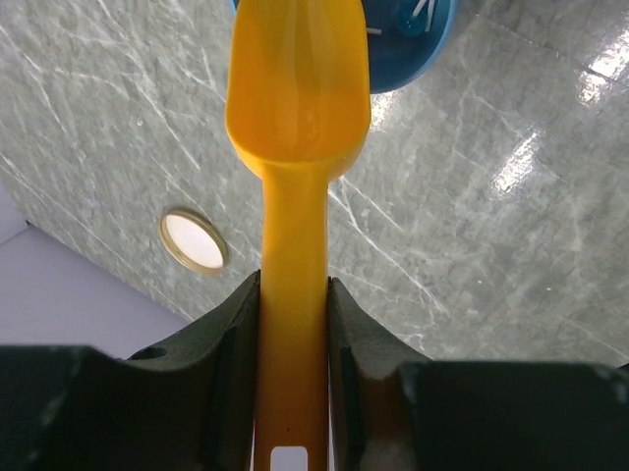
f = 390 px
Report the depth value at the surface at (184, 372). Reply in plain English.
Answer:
Somewhere near 5.2 centimeters.
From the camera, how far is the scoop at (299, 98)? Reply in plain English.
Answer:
12.7 centimeters, roughly.
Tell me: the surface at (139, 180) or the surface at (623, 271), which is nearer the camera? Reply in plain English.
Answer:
The surface at (623, 271), by the look of it.
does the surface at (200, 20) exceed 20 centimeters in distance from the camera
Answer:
Yes.
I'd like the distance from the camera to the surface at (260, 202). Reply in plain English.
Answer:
That's 33.6 centimeters.
